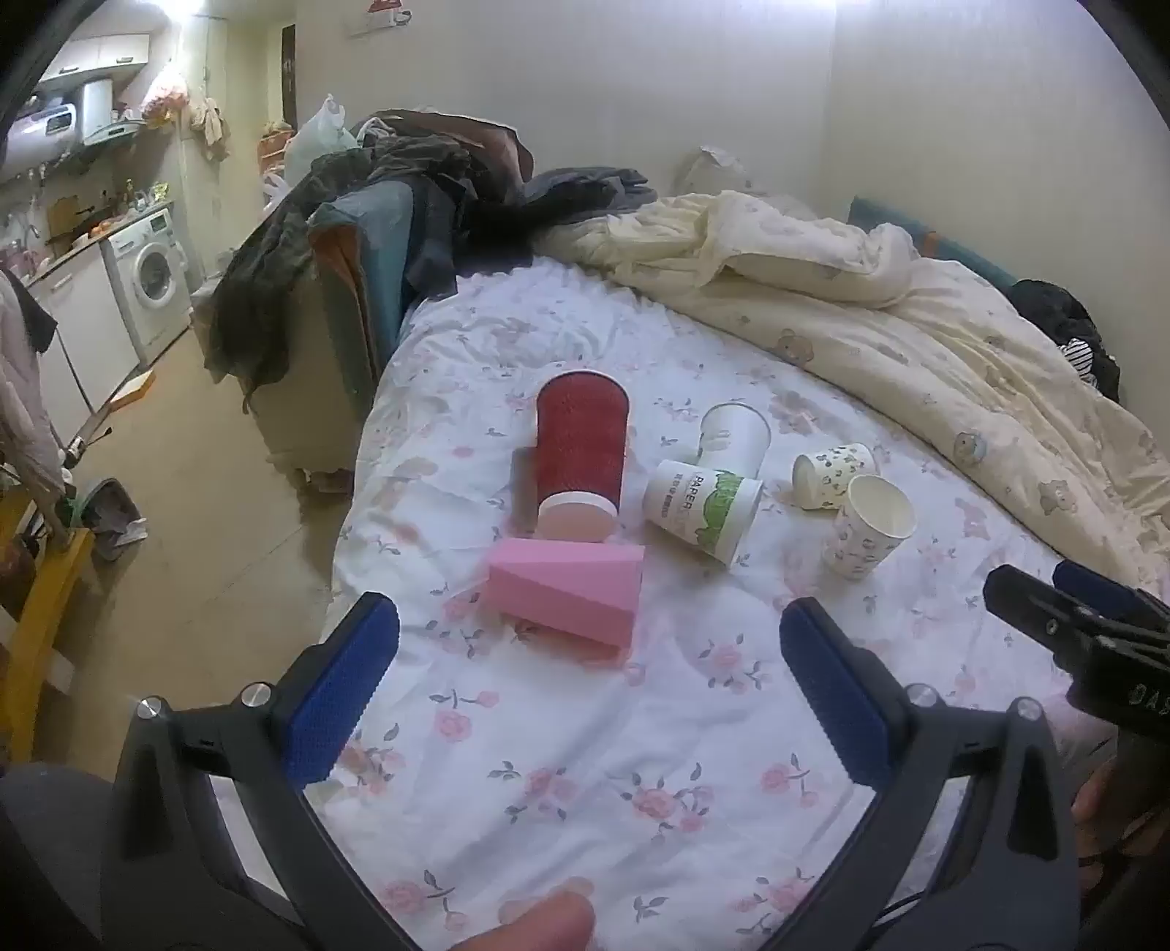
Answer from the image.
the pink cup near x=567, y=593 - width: 5.8 cm
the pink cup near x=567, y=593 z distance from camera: 26.2 cm
